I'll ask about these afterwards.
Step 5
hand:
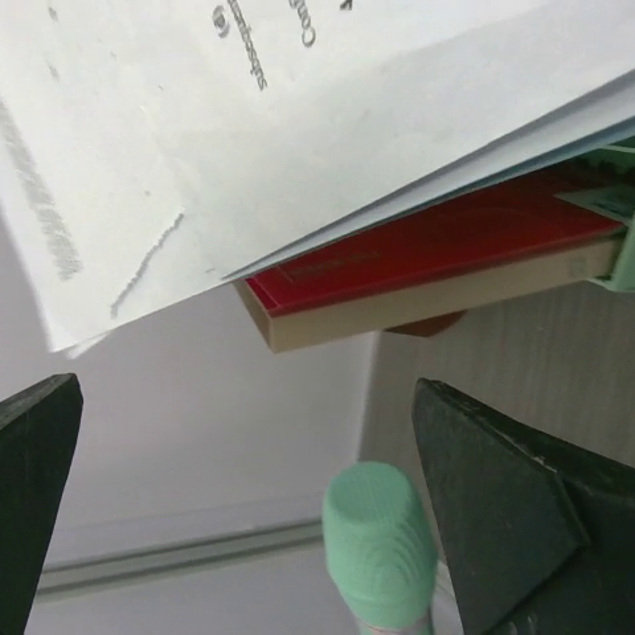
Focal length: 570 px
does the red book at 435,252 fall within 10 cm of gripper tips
No

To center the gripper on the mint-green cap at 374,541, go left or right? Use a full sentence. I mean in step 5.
To reach the mint-green cap at 374,541, the hand has to go right.

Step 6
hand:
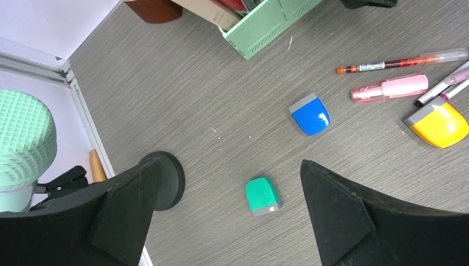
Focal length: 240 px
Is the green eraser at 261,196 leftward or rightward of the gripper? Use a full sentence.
Measured against the claw, the green eraser at 261,196 lies right.

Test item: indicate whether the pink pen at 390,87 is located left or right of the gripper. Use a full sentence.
With the gripper as reference, the pink pen at 390,87 sits to the right.

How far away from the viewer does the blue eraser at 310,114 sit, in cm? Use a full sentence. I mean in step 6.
In camera coordinates, the blue eraser at 310,114 has a depth of 33.3 cm.

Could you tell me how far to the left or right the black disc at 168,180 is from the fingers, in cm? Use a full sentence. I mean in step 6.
The sideways correction needed to align the end effector with the black disc at 168,180 is 11.3 cm left.

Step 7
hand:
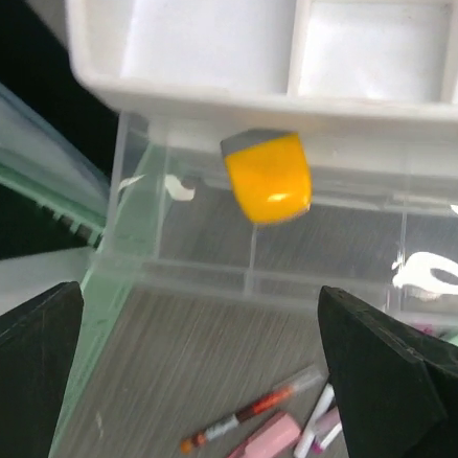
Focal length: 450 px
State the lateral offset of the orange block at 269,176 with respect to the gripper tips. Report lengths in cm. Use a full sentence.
In the left-right direction, the orange block at 269,176 is displaced from the claw by 3.8 cm right.

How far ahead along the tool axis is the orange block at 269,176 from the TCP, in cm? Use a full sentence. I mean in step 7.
The along-axis distance from the fingertips to the orange block at 269,176 works out to 10.0 cm.

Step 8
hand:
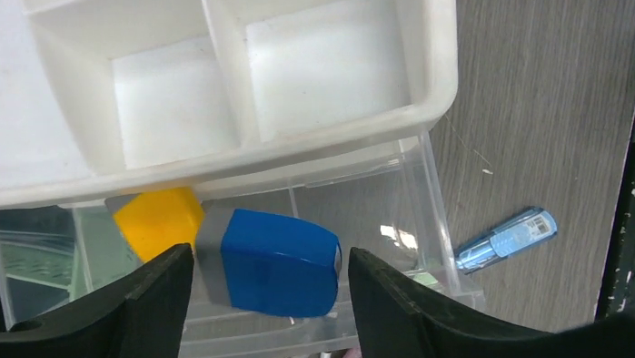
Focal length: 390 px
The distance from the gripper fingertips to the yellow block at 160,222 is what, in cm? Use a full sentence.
The gap between the jaw tips and the yellow block at 160,222 is about 8.7 cm.

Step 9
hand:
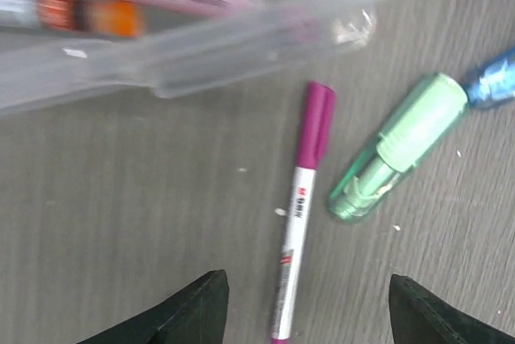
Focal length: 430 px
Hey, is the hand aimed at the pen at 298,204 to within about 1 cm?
No

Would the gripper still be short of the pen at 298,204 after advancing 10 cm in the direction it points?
No

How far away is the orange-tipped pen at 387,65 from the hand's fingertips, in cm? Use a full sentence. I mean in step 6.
The distance from the fingertips to the orange-tipped pen at 387,65 is 28.3 cm.

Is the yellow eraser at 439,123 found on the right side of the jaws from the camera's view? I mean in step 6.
Yes

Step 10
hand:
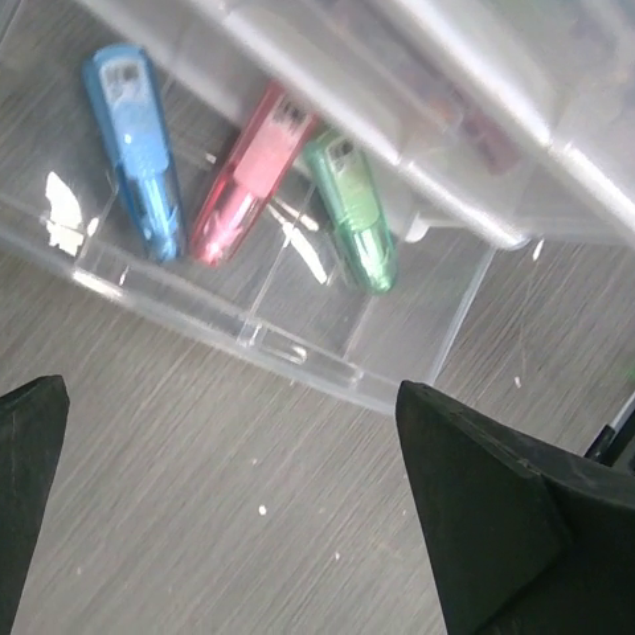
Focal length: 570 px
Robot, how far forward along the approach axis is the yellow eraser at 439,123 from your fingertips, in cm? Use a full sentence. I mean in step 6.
The remaining forward travel before the fingers are even with the yellow eraser at 439,123 is 10.4 cm.

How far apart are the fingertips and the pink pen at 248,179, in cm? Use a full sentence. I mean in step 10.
From the end effector fingertips to the pink pen at 248,179 it is 12.2 cm.

